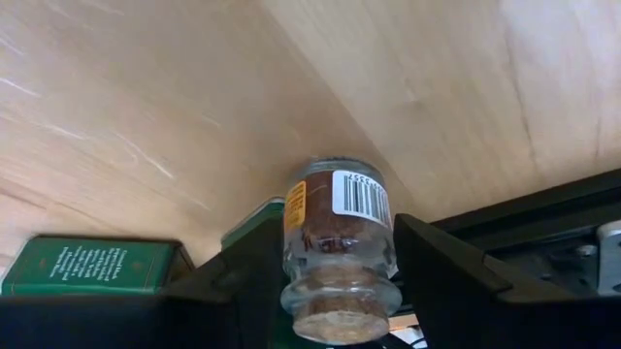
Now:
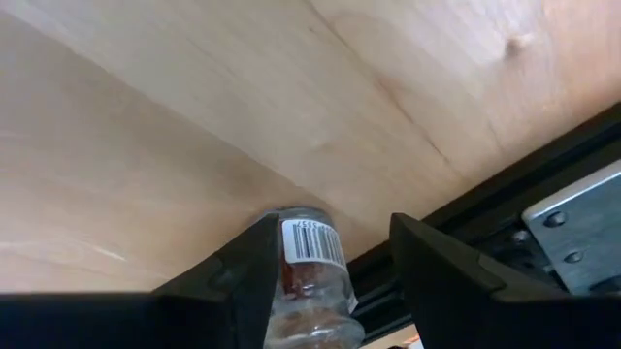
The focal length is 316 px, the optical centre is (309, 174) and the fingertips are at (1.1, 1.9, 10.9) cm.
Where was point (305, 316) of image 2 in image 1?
[342, 270]
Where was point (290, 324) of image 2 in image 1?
[325, 275]
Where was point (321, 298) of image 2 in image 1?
[361, 256]
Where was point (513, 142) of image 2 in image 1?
[613, 150]
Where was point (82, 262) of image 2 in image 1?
[134, 170]
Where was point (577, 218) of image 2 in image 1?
out of view
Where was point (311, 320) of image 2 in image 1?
[349, 275]
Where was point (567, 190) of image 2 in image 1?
out of view
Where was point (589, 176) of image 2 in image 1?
out of view
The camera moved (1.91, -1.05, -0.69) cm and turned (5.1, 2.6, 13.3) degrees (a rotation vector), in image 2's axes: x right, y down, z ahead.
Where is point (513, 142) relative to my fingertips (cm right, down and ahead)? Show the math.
In image 1: (613, 150)
Lens distortion: small
With the camera's turn undone = (613, 150) rotated by (-5.1, -2.6, -13.3) degrees = (574, 114)
Shift in x = 574 − 513 = 61 px
Pixels from centre = 574 − 309 = 265 px
Depth = (focal length × move right − pixels from centre × move ahead) ÷ shift = (316 × 1.91 − 265 × (-0.69)) ÷ 61 = (603.56 − (-182.85)) ÷ 61 = 786.41 ÷ 61 = 12.9 cm
Right of the camera ≈ 8.5 cm
Down from the camera ≈ -1.3 cm
From the fingertips = (right, down, depth) − fingertips = (8.5, -1.3, 12.9) − (1.1, 1.9, 10.9) = (7.4, -3.2, 2.0) cm
Between the fingers? no
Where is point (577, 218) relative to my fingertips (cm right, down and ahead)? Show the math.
In image 1: out of view, so can't triangulate
Depth ≈ 12.9 cm
Right of the camera ≈ 11.1 cm
Down from the camera ≈ 1.8 cm
From the fingertips = (right, down, depth) − fingertips = (11.1, 1.8, 12.9) − (1.1, 1.9, 10.9) = (10.0, -0.1, 2.0) cm
Between the fingers? no
